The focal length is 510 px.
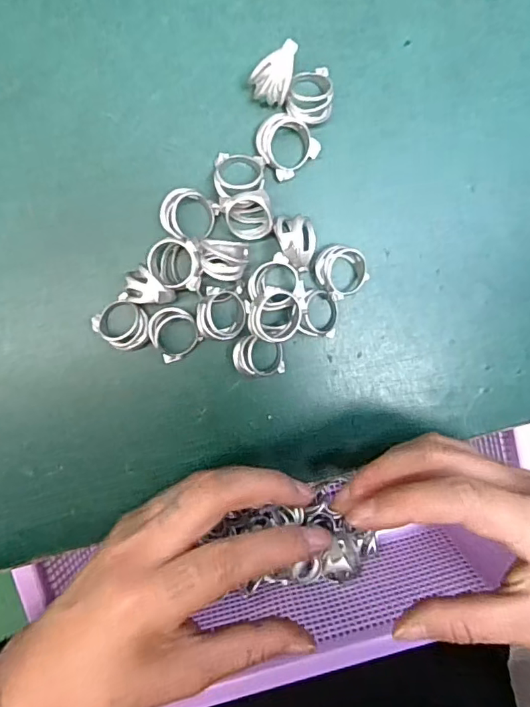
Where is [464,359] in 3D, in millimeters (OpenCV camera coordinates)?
(99, 3, 254)

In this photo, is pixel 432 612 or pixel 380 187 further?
pixel 380 187

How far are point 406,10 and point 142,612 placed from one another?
0.27m

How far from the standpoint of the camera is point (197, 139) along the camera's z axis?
236mm

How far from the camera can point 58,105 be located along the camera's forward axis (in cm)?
23.1

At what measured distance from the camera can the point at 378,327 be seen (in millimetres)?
250

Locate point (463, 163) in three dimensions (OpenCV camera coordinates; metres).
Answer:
(0.094, -0.090, 0.244)

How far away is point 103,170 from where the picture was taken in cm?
23.5

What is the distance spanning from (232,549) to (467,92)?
22.7cm

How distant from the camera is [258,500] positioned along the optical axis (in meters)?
0.19

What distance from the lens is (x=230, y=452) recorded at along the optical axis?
252mm

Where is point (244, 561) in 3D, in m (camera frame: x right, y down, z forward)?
(-0.007, 0.069, 0.168)

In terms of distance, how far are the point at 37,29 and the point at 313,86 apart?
0.13 meters

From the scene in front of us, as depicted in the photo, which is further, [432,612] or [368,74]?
[368,74]

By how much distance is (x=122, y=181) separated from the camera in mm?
236

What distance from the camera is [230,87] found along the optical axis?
23.5cm

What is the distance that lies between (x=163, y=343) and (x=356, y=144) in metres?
0.13

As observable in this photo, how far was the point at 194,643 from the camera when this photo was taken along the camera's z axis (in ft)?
0.62

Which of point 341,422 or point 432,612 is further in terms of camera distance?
point 341,422

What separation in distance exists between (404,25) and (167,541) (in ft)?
0.81

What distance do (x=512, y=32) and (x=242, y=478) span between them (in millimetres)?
236
